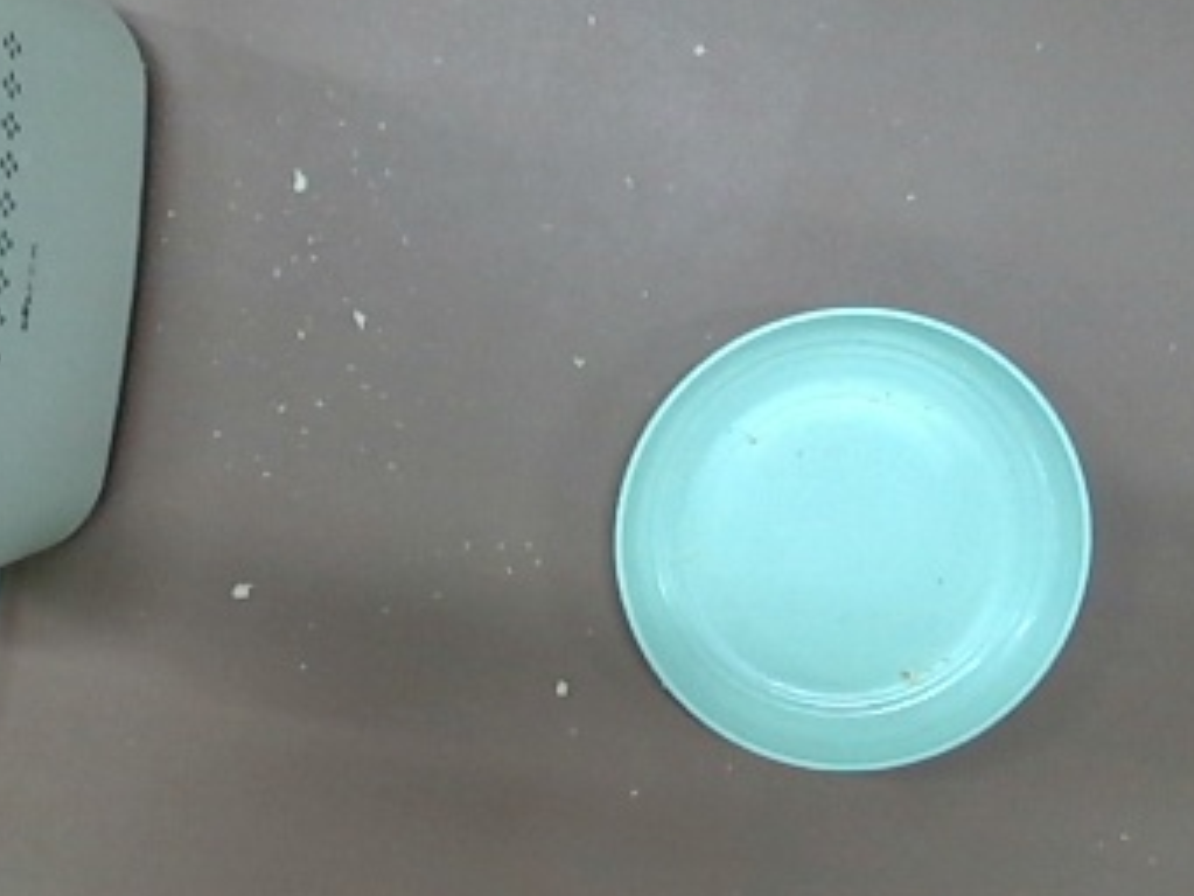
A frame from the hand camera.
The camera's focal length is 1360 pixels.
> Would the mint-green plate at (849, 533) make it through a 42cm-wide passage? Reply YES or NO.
YES
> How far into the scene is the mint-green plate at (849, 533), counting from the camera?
about 23.1in
